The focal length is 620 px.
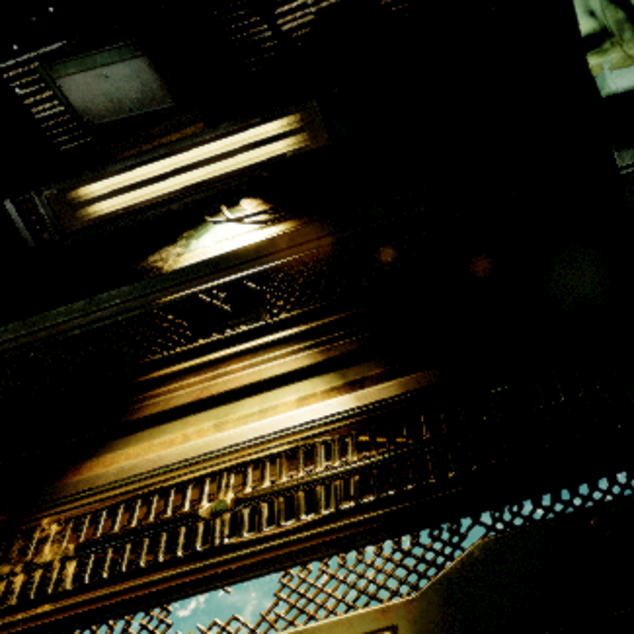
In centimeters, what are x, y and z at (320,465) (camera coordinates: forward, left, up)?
(270, -3, -60)

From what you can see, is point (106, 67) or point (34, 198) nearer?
point (106, 67)

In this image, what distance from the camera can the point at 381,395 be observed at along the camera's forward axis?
9.31ft

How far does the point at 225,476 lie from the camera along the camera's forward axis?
2877mm

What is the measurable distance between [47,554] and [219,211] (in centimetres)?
182

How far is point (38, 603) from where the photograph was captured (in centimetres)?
283

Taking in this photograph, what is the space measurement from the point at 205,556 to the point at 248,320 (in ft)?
12.7

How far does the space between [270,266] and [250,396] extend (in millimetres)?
656

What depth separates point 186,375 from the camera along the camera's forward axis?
340cm

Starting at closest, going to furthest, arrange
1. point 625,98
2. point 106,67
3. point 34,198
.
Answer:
point 625,98 < point 106,67 < point 34,198

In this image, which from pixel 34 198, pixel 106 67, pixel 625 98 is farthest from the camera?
pixel 34 198

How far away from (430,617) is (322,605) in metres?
0.46

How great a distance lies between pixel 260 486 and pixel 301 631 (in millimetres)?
648

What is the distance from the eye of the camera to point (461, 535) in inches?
91.3

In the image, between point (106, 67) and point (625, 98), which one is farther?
point (106, 67)

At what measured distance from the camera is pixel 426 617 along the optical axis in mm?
2081

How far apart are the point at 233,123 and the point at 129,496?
197 cm

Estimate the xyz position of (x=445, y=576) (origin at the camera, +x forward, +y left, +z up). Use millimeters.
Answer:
(2135, -443, -861)

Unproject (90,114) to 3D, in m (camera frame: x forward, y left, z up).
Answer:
(3.83, 1.29, 1.20)

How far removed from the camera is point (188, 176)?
3745mm

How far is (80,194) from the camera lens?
3874 mm

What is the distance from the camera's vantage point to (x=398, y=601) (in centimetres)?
216
